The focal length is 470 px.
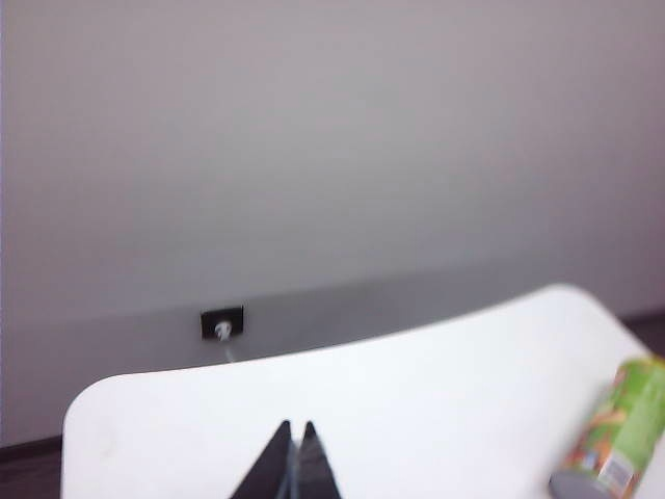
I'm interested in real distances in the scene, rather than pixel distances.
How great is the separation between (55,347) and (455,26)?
89.8cm

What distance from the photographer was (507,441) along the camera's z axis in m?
0.522

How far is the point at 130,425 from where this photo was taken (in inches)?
19.00

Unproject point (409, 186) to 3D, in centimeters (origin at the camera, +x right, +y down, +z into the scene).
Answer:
(13.3, -12.5, 91.6)

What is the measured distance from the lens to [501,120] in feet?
2.893

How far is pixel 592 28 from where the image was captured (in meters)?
0.819

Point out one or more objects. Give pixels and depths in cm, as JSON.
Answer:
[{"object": "dark wall socket", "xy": [221, 322], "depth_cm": 98.4}]

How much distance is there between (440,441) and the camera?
512mm

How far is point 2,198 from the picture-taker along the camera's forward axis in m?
0.675

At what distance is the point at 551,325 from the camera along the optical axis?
67.2 centimetres

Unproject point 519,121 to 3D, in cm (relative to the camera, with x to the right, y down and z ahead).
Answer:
(33.6, -24.5, 89.7)

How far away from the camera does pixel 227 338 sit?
100.1cm

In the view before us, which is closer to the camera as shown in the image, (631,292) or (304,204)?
(304,204)

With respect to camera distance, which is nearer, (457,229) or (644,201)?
(457,229)

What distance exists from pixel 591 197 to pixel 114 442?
1086 millimetres

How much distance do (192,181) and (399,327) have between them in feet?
2.151

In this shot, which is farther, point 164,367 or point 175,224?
point 164,367

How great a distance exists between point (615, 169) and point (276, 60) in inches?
32.54
